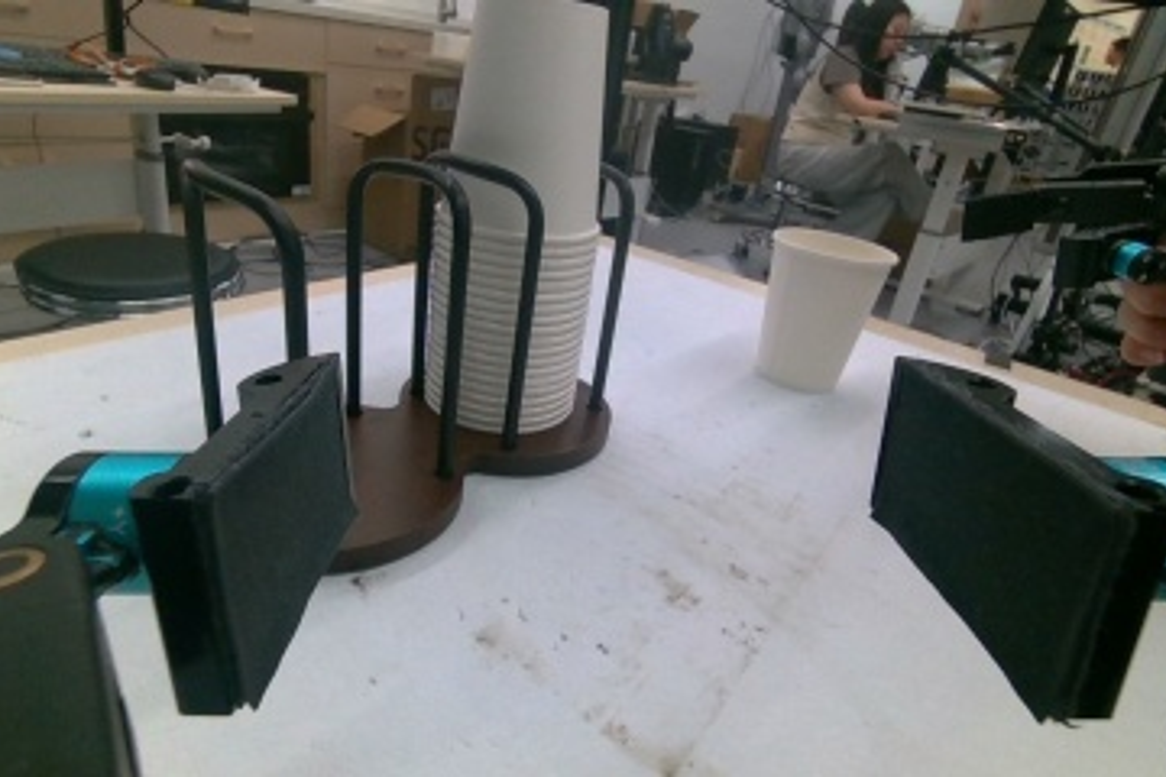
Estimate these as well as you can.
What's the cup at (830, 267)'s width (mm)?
60 mm
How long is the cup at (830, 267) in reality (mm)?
106 mm
